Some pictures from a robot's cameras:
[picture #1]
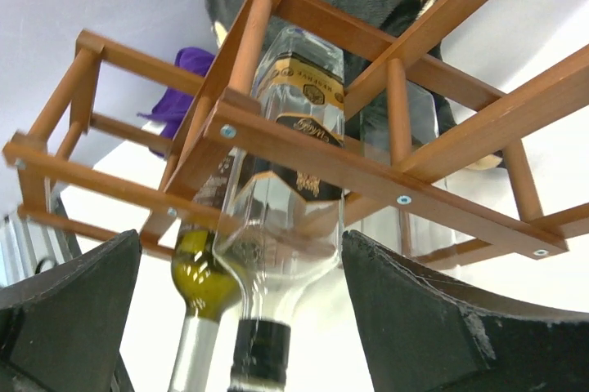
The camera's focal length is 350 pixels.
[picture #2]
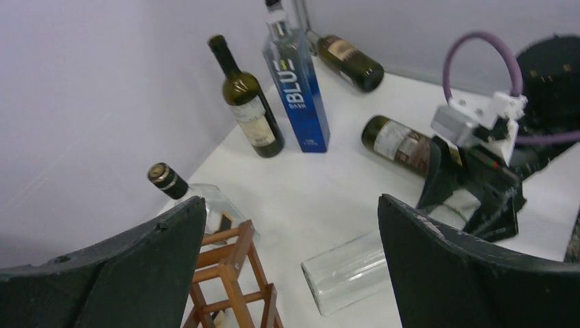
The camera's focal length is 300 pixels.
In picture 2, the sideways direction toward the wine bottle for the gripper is right.
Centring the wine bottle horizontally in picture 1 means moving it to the right.
